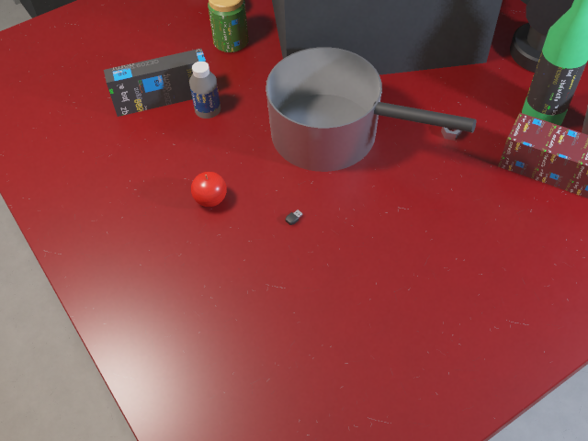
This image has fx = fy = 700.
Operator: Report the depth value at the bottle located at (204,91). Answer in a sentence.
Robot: Along the camera's viewing axis, the bottle located at (204,91) is 1.27 m out.
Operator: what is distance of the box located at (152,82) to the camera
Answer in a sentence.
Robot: The box located at (152,82) has a depth from the camera of 1.30 m.
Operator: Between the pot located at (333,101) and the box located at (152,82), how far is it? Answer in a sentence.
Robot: In the real scene, the box located at (152,82) and the pot located at (333,101) are separated by 0.34 m, point to point.
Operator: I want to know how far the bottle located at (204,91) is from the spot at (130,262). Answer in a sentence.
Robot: A straight line from the bottle located at (204,91) to the spot at (130,262) would be 0.35 m long.
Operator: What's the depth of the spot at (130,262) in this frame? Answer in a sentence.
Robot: The spot at (130,262) lies at roughly 1.14 m from the camera.
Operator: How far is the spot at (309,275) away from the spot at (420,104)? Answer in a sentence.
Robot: Between the spot at (309,275) and the spot at (420,104), the distance is 0.44 m.
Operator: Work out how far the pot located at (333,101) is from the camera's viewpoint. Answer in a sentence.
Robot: Relative to the camera, the pot located at (333,101) sits at a depth of 1.34 m.
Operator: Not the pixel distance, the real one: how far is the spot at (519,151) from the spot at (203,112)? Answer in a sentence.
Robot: A string stretched from the spot at (519,151) to the spot at (203,112) would measure 0.57 m.
